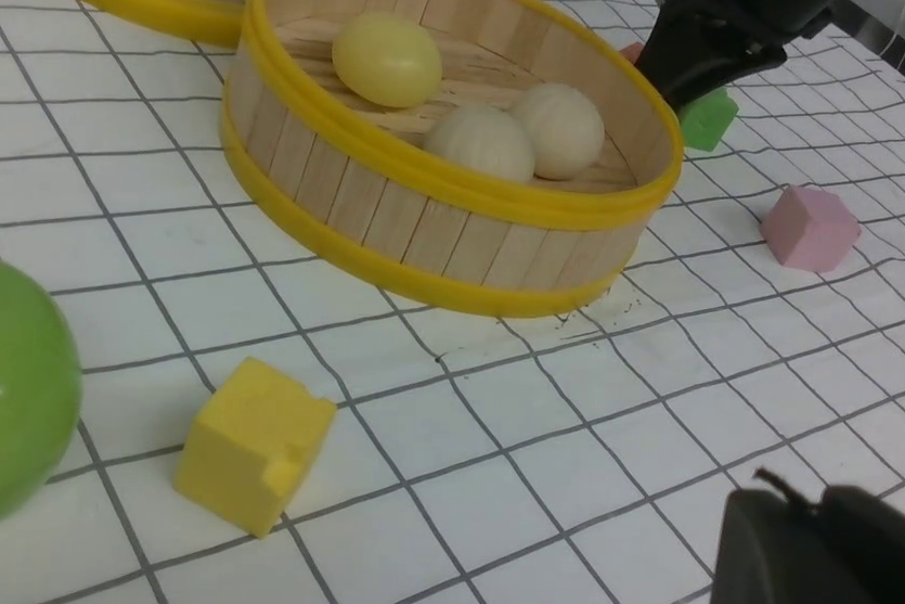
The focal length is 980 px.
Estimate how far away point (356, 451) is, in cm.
35.1
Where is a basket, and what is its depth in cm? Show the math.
Location: (485, 245)
Opposite edges: (237, 54), (649, 216)
Apparent size = √((649 − 237)² + (216 − 54)²) = 443 px
Physical size ≈ 19.6 cm
Depth = focal length × physical size ÷ apparent size = 980 × 19.6 ÷ 443 = 43.4 cm
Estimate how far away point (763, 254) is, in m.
0.558
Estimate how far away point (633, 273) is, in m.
0.499
